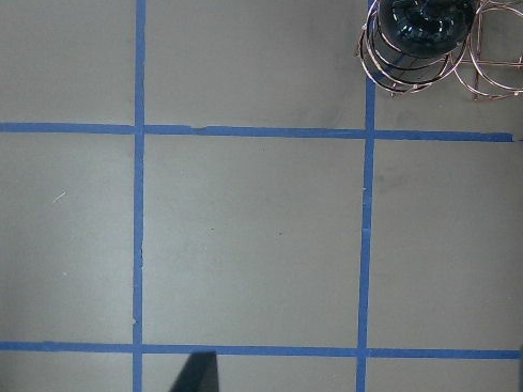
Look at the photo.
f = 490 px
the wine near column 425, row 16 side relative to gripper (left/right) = right
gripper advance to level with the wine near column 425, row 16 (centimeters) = 20.0
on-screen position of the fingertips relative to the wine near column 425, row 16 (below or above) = below
